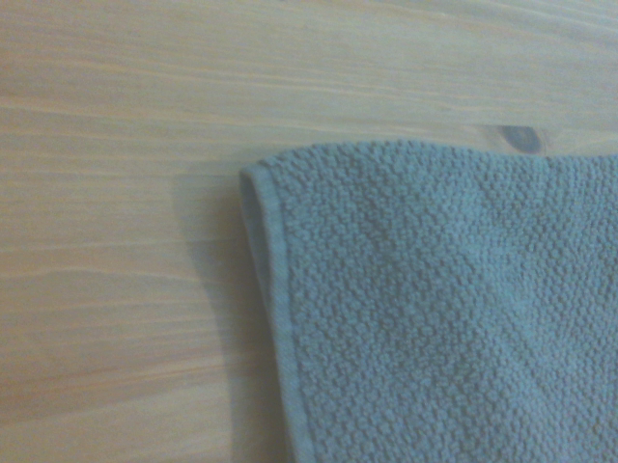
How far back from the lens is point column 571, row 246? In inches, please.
Close to 10.2 in.

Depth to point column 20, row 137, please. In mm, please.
177 mm from the camera.

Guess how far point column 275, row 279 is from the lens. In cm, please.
Point column 275, row 279 sits about 18.9 cm away.

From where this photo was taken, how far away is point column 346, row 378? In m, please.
I'd estimate 0.191 m.

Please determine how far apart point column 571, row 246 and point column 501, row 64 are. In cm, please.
Close to 9.9 cm.

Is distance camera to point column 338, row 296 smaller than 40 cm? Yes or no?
Yes.

